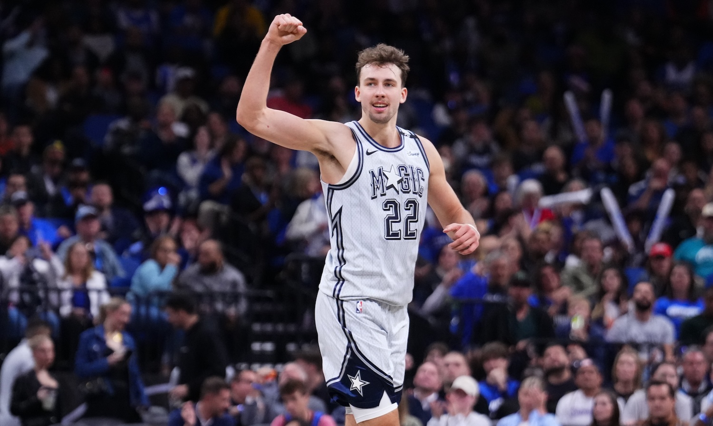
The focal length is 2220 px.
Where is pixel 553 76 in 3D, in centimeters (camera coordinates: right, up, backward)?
(288, 199, -3250)

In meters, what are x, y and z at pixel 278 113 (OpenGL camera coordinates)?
(-0.36, 0.46, -10.23)

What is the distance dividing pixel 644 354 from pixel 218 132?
7443mm

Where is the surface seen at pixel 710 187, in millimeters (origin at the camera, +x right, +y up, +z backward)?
(4164, 296, -26172)

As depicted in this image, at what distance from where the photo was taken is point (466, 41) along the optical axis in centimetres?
3403

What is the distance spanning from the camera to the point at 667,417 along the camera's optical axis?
1747cm

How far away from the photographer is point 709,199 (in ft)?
84.1

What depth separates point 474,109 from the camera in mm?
30984

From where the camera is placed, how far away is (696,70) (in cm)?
3416

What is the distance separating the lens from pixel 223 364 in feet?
63.3

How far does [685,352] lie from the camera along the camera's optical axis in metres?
20.0

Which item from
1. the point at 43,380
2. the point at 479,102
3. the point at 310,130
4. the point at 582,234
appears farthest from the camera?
the point at 479,102

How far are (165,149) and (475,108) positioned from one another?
20.4 feet

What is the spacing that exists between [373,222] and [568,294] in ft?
37.0

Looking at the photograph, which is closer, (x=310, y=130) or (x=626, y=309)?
(x=310, y=130)

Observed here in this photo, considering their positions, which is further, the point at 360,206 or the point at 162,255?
the point at 162,255

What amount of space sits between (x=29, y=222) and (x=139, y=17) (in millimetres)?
9279

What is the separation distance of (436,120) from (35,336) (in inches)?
518

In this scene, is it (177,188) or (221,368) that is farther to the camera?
(177,188)

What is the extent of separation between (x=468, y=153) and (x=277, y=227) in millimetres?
5536

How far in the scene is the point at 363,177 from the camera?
10508mm

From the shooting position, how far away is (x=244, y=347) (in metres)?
21.2

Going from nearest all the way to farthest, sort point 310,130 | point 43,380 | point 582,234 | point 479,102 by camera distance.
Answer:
1. point 310,130
2. point 43,380
3. point 582,234
4. point 479,102
